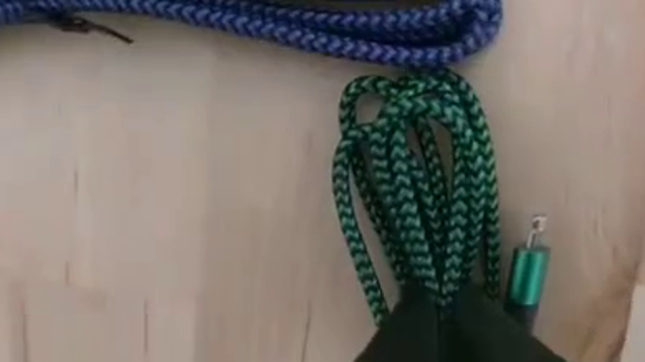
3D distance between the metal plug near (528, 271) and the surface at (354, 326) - 0.031 metres
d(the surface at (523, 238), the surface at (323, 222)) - 0.035 metres
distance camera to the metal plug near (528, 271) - 0.086 metres
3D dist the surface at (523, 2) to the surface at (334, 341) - 0.064 metres
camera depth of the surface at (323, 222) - 0.093 metres
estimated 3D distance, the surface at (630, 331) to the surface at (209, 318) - 0.075 metres
